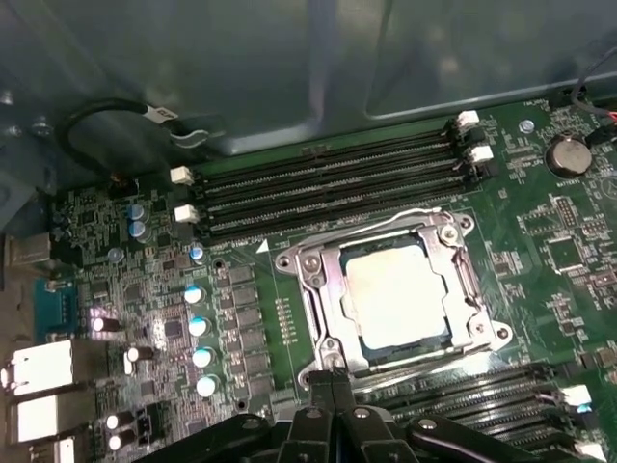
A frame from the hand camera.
| distant one of the spot at pixel (208, 29), the spot at pixel (614, 334) | the spot at pixel (614, 334) |
| farther from viewpoint the spot at pixel (530, 36) vs the green motherboard at pixel (540, 242) | the green motherboard at pixel (540, 242) |
| lens-to-spot at pixel (134, 426) distance | 16.1 cm |
| the green motherboard at pixel (540, 242) distance from the spot at pixel (134, 426) | 20.9 cm |
| Euclidean the spot at pixel (469, 349)–the spot at pixel (208, 29) | 17.1 cm |
